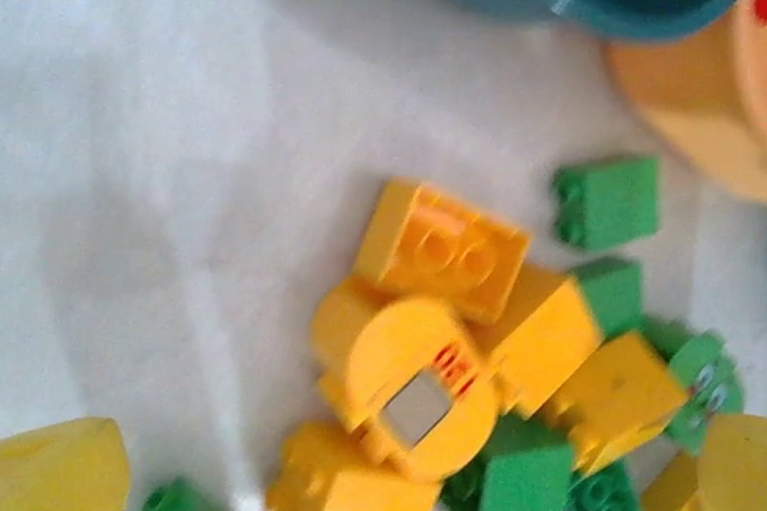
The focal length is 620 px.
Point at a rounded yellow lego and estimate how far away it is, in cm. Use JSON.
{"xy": [407, 386], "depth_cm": 17.9}
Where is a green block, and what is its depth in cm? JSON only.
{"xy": [508, 496], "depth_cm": 20.7}
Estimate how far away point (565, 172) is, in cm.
22.8
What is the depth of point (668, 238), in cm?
27.1
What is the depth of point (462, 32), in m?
0.204
